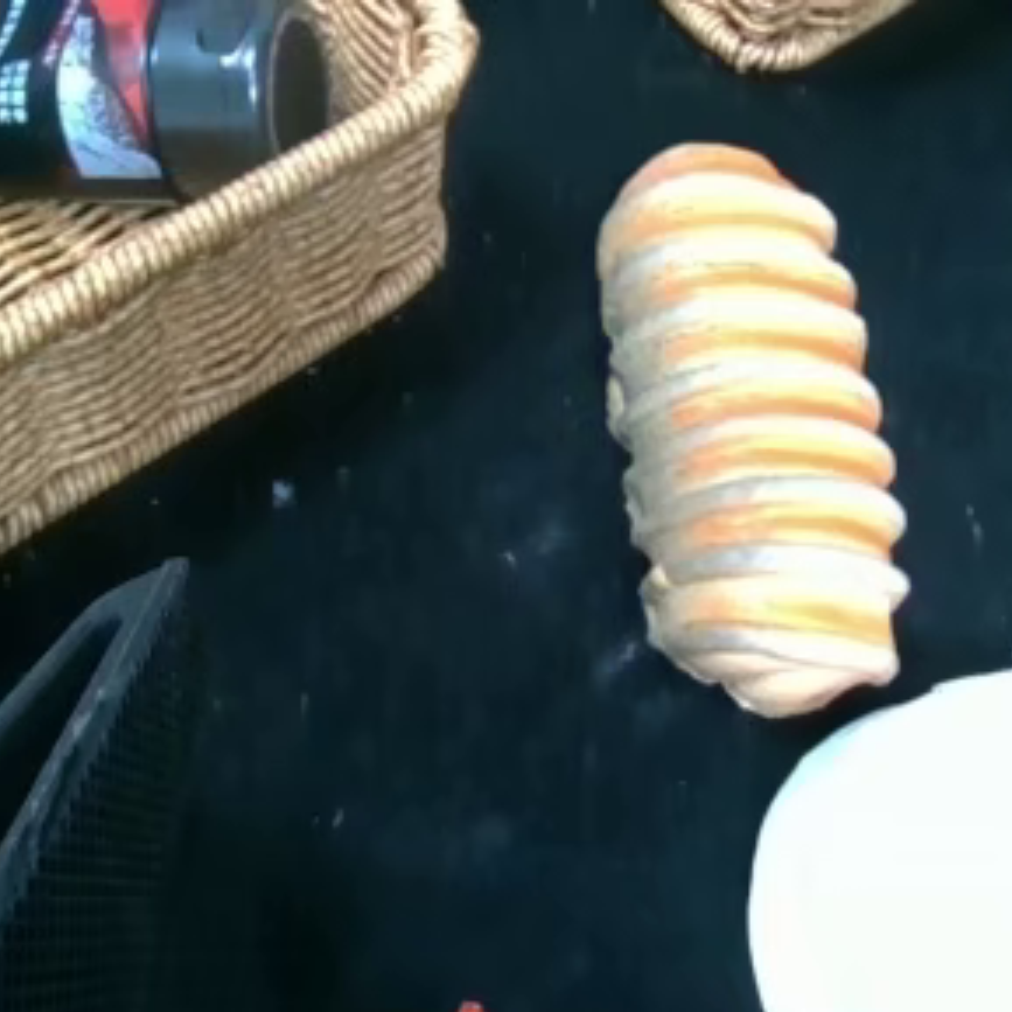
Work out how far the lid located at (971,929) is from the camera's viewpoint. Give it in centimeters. 24.6 cm.
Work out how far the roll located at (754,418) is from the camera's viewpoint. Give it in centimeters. 24.8 cm.
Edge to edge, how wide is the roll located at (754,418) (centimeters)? I'd put it at 5.9 cm.
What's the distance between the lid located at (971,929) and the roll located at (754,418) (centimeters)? The distance is about 12.1 cm.
